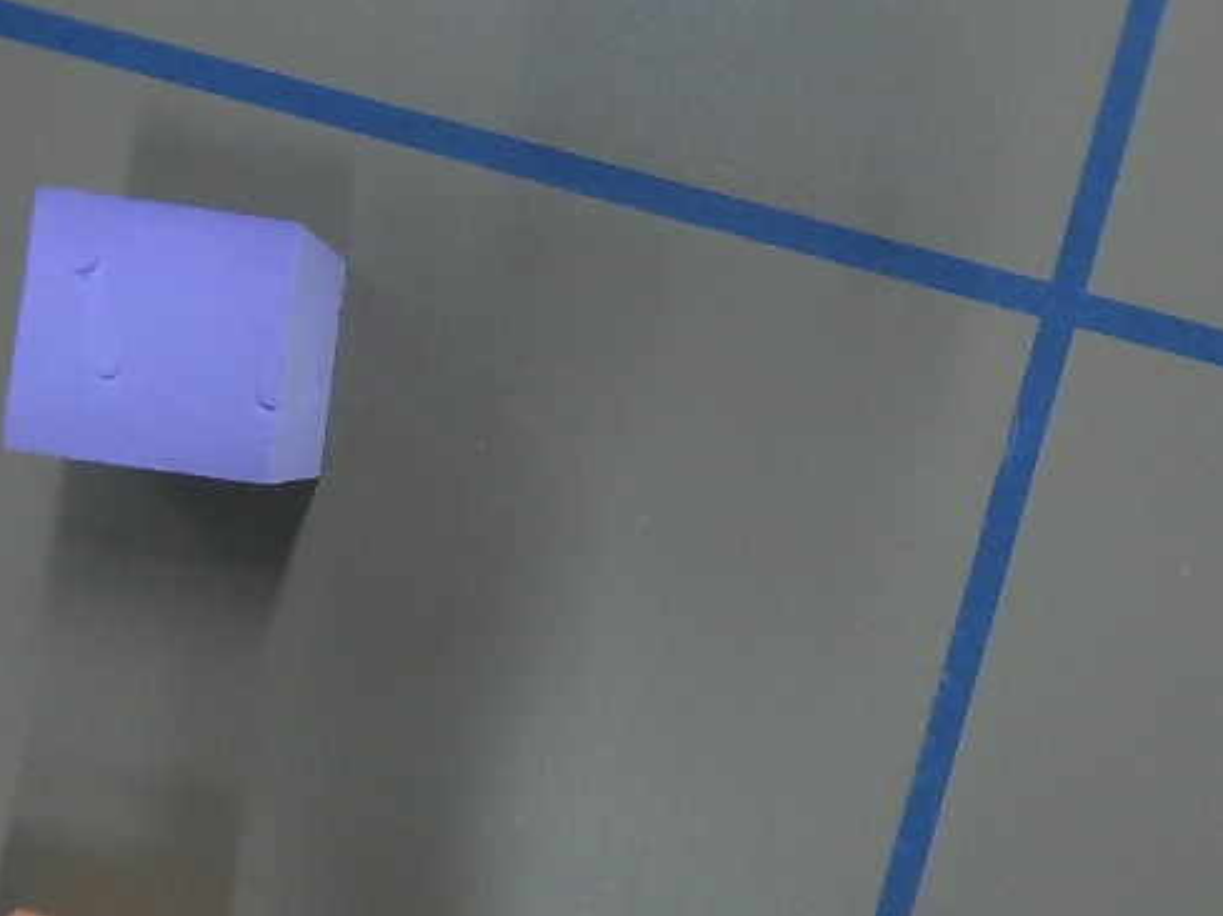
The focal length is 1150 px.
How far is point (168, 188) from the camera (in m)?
0.321
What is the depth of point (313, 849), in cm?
32.5
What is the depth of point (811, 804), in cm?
32.7
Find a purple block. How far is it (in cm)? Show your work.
Pixel: (181, 324)
Edge pixels: (160, 470), (194, 209)
Apparent span = √((194 - 160)² + (470 - 209)²) = 263 px
Physical span ≈ 6.0 cm
Depth = focal length · physical span / apparent span = 1150 · 6.0 / 263 = 26.2 cm
